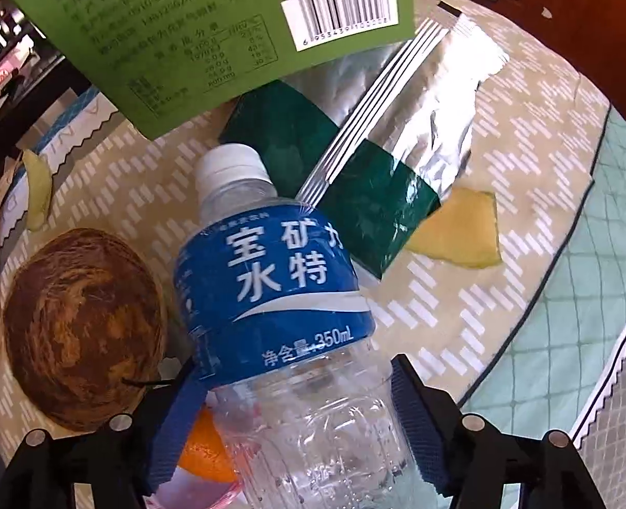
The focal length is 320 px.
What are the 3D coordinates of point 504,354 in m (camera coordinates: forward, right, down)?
(0.132, 0.096, 0.048)

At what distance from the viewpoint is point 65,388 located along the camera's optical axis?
12.7 cm

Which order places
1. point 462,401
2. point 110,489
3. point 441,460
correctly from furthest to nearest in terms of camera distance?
point 462,401
point 441,460
point 110,489

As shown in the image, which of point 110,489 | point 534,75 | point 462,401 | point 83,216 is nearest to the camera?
point 110,489

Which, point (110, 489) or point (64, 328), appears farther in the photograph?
point (64, 328)

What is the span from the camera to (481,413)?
12.4 cm

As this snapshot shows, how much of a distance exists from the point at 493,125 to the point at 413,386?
0.566 feet

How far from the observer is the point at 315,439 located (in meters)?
0.080

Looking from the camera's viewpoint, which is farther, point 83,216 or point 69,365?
point 83,216

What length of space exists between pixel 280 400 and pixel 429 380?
8.2 centimetres

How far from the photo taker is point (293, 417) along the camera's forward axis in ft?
0.267

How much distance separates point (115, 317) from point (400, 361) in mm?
142

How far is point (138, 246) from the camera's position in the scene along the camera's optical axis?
0.157 metres

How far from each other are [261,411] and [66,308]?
5.58 inches

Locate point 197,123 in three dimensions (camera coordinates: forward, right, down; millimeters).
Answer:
(180, -72, -84)

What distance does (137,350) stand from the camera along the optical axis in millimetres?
138

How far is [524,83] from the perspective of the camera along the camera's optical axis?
0.603 ft

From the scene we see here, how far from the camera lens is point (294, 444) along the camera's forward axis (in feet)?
0.260

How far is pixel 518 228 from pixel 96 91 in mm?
332

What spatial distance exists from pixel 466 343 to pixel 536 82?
0.726 ft

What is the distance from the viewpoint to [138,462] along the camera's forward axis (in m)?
0.056

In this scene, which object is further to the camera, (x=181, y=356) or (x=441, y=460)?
(x=181, y=356)

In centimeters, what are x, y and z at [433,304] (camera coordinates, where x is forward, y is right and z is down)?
(14.2, 5.7, 2.3)
